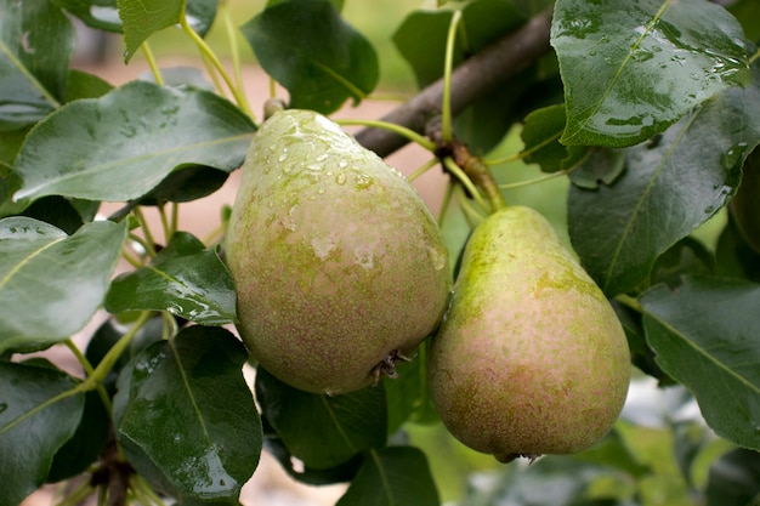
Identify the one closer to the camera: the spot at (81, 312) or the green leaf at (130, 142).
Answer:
Should be the spot at (81, 312).
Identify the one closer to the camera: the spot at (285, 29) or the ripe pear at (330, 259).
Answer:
Should be the ripe pear at (330, 259).
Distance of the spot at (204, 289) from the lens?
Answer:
It's 39.9cm away.
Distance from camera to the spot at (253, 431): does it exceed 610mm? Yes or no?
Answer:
no
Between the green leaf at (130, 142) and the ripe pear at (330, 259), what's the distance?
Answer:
It comes to 9.9cm.
